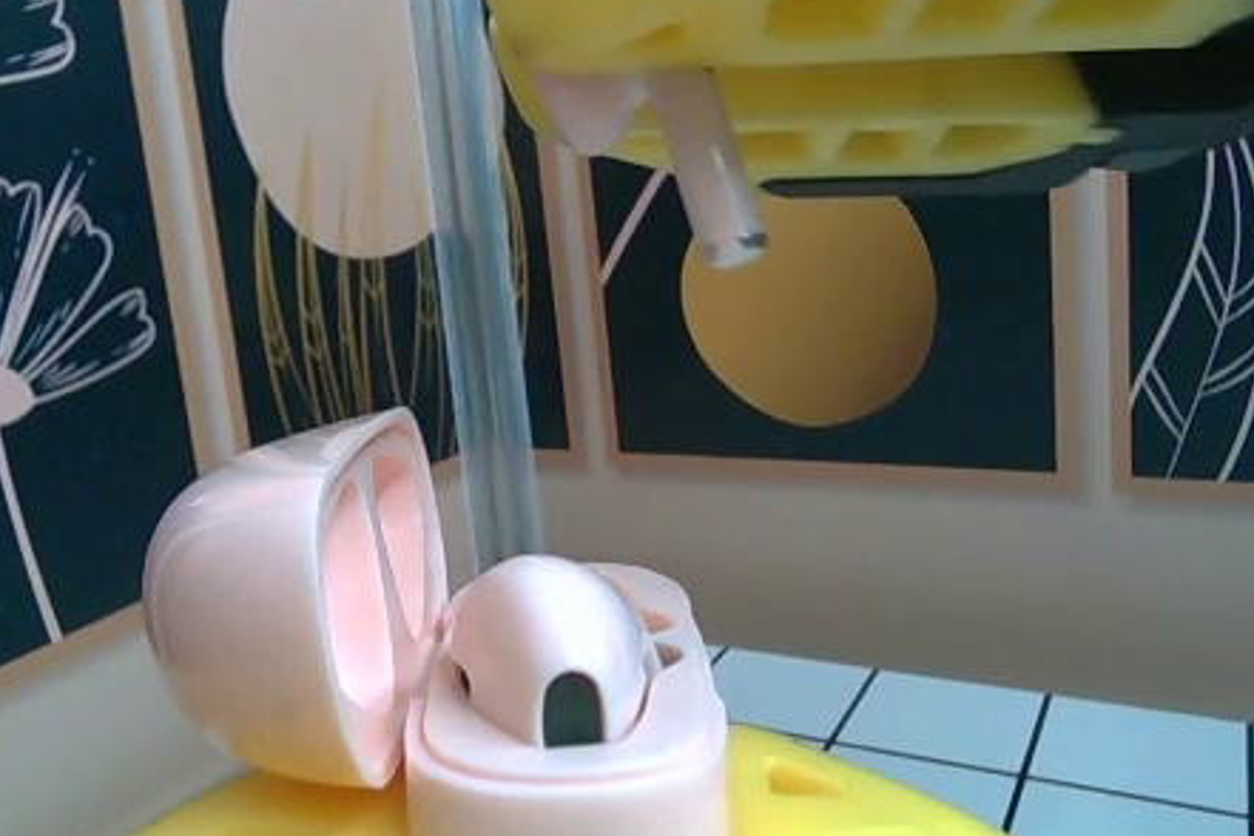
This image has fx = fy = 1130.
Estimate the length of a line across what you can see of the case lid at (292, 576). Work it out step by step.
Real span ≈ 2.3 cm
Edge pixels: (271, 445), (327, 784)
Apparent span = √((327 - 271)² + (784 - 445)²) = 344 px
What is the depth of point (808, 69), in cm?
11.7
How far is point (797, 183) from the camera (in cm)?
13.7
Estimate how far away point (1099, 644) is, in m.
0.693
